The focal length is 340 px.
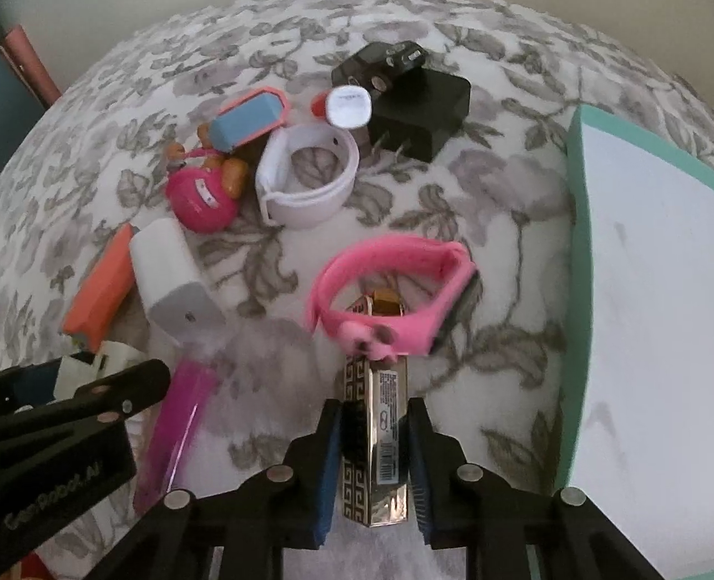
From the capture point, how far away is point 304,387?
13.2 centimetres

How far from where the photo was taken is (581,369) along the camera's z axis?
9.5cm

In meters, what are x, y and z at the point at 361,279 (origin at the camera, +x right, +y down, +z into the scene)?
(0.002, -0.005, 0.148)

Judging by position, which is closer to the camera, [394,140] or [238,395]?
[238,395]

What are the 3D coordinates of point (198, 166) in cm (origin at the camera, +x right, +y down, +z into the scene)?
(-8.1, -6.4, 15.3)

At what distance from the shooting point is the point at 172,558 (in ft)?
0.143

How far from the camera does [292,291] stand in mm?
150

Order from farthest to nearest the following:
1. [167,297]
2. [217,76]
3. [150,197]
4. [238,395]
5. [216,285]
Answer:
[217,76] → [150,197] → [216,285] → [238,395] → [167,297]

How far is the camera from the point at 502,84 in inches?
7.69

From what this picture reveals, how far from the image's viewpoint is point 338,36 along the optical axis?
248 mm

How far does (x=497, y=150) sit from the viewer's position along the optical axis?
17.1cm

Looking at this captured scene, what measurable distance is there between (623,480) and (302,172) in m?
0.218

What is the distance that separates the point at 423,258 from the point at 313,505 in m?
0.100

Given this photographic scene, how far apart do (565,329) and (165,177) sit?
0.826ft

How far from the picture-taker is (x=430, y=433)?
0.306ft

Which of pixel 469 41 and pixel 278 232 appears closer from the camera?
pixel 278 232

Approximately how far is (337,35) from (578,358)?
31.3cm

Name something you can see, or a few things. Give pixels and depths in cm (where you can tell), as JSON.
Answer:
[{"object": "pink band", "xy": [392, 299]}, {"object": "black adapter", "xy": [420, 111], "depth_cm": 15.4}, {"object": "white strap", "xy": [303, 179], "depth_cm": 17.7}, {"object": "teal-rimmed white tray", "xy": [669, 317]}]
